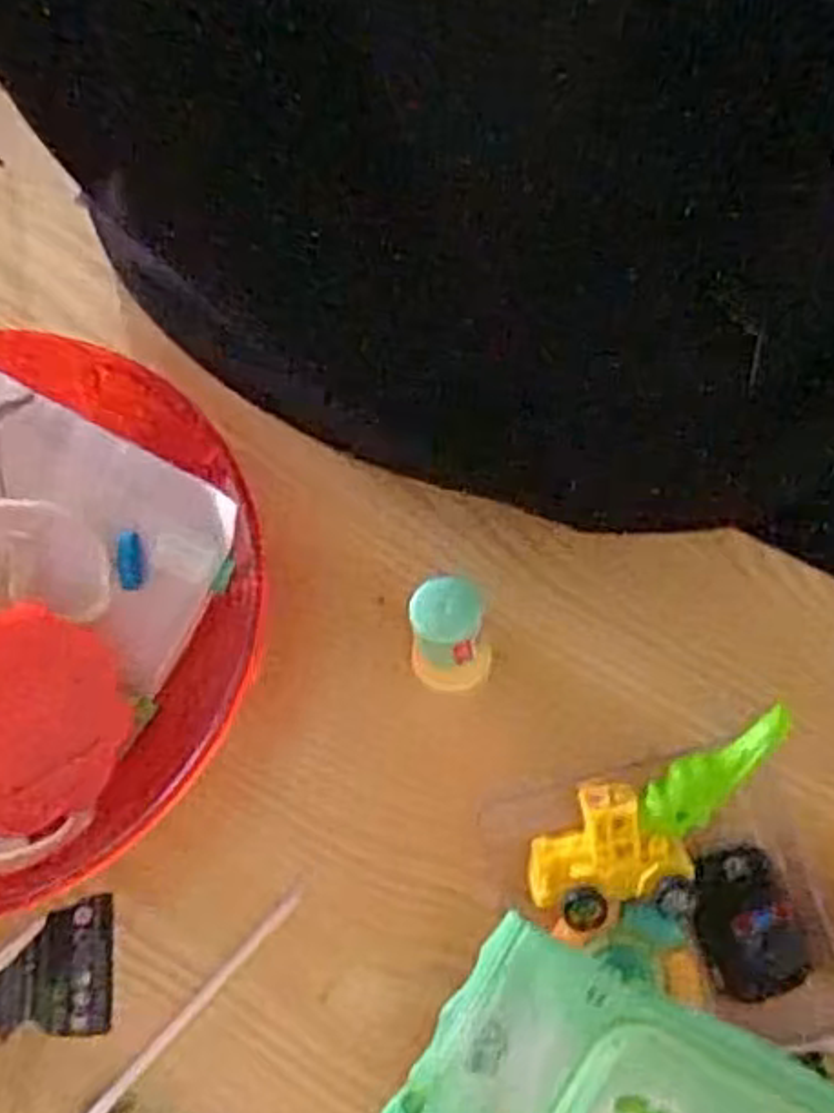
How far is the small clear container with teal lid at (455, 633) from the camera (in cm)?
36.3
